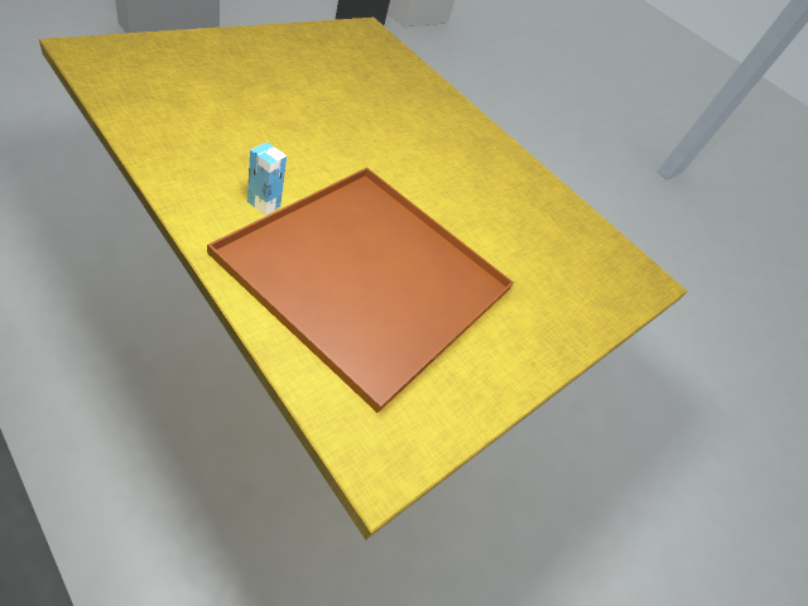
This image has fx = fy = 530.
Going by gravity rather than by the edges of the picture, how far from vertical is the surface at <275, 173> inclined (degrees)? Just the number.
0
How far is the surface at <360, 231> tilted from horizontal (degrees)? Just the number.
0
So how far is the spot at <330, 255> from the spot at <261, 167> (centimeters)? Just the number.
15.0
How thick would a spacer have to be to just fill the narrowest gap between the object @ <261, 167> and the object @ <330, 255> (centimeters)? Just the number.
1.4
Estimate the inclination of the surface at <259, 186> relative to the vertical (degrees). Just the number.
0
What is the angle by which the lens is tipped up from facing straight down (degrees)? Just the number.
42
